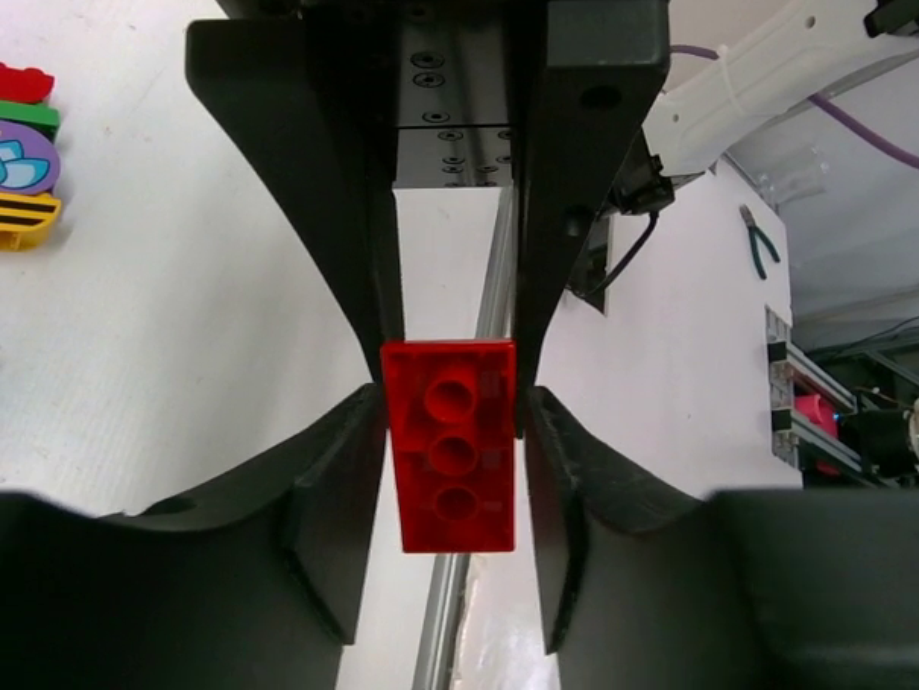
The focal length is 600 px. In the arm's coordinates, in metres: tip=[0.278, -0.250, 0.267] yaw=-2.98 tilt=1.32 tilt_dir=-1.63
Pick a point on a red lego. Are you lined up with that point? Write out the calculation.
Red lego: at (450, 392)
Where the gripper would land, going straight down: (453, 398)
Offset right in the image ≈ 0.000 m
Offset up in the image ≈ 0.001 m
Image right, in the arm's axes = (cos(yaw), sin(yaw)) = (cos(-2.98), sin(-2.98)) = (-0.987, -0.161)
Image up, in the arm's axes = (-sin(yaw), cos(yaw)) = (0.161, -0.987)
Move = offset right · image right + offset up · image up = 0.000 · (-0.987, -0.161) + 0.001 · (0.161, -0.987) = (0.000, -0.001) m
Goal = tip + move = (0.278, -0.250) + (0.000, -0.001) = (0.278, -0.251) m
Length of the move = √(0.000² + (-0.001)²) = 0.001 m
Lined up (within 0.02 m)? 0.001 < 0.02, so yes
